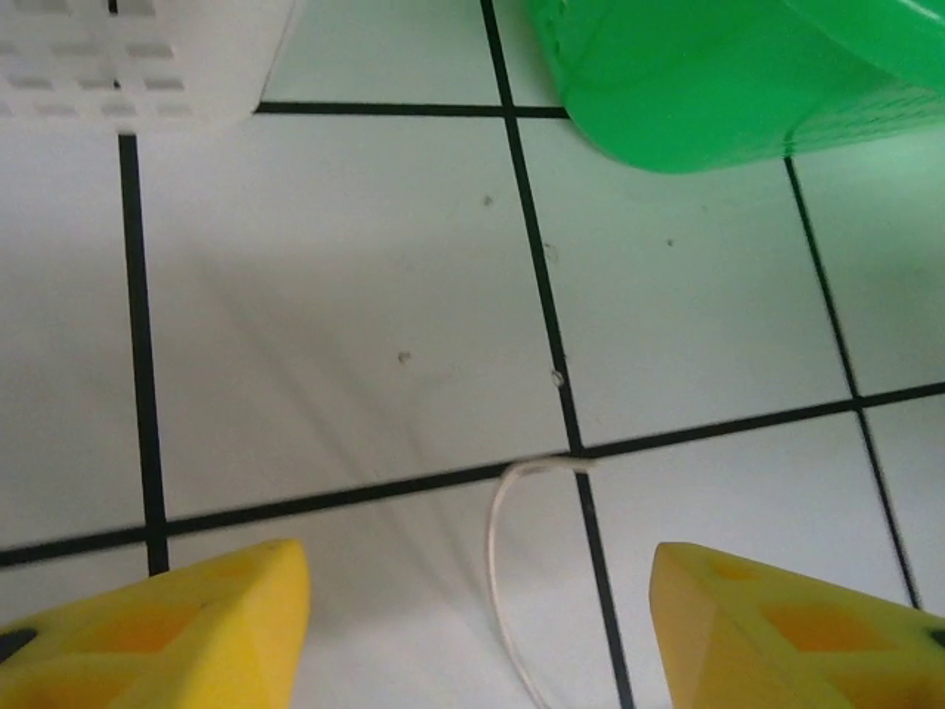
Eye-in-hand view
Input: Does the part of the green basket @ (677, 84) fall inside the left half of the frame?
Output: No.
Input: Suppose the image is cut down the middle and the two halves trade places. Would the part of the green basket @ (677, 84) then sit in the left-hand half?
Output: Yes.
